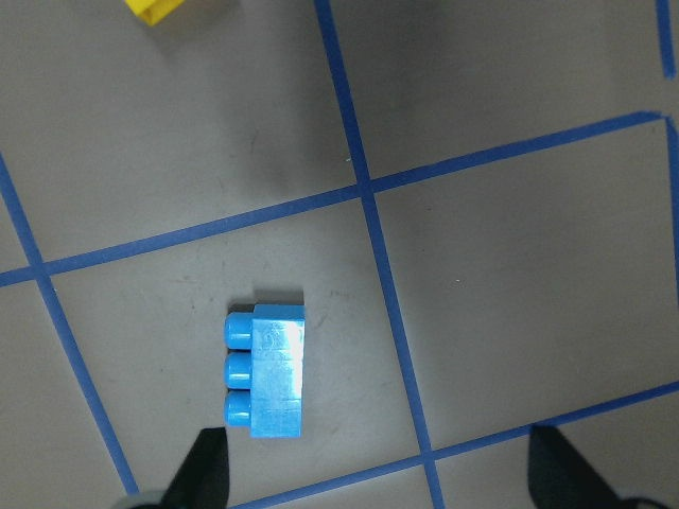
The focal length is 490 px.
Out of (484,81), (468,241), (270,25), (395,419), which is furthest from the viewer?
(395,419)

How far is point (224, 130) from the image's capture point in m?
0.338

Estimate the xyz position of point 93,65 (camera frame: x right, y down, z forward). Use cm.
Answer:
(-16.1, -12.4, 31.9)

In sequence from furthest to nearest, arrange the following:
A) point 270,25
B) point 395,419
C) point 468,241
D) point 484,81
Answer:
point 395,419
point 468,241
point 484,81
point 270,25

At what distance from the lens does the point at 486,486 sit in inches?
17.09

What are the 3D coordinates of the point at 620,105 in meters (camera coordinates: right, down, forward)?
(0.206, -0.112, 0.363)

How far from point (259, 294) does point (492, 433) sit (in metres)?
0.233

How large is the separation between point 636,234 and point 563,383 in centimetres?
13.6

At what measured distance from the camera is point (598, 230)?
38.6 centimetres

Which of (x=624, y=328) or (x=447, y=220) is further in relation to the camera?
(x=624, y=328)

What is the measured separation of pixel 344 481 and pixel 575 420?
0.207 metres

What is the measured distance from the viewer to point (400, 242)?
1.217ft

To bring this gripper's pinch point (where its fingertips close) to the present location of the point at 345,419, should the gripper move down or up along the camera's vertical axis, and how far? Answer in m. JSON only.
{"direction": "down", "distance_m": 0.076}

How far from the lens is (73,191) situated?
13.25 inches

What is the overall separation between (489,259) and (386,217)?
0.089 m

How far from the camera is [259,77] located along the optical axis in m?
0.332

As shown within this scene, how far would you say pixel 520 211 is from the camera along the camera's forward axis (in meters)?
0.375

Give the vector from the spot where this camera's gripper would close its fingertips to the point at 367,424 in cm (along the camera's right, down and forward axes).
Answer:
(0.9, 8.2, 24.7)

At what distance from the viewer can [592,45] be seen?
1.149ft

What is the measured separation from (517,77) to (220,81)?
0.681ft

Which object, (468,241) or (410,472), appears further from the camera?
(410,472)

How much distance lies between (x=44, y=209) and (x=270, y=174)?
0.156 meters

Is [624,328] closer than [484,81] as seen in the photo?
No

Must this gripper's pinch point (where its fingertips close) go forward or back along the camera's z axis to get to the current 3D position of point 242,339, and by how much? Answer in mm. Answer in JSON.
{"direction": "forward", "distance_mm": 191}

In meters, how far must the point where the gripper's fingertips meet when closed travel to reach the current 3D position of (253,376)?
0.209

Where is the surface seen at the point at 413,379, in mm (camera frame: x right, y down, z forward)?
(58, 100, 401)

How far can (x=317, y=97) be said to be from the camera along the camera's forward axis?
339 mm
